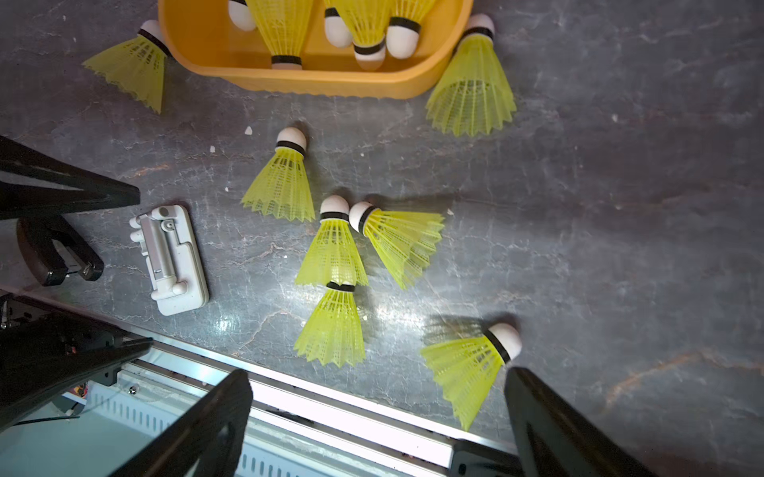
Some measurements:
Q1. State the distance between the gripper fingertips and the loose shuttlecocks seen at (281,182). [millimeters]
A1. 182

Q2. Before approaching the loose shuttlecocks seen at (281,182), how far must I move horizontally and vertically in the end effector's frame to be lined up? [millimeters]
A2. 83 left, 22 up

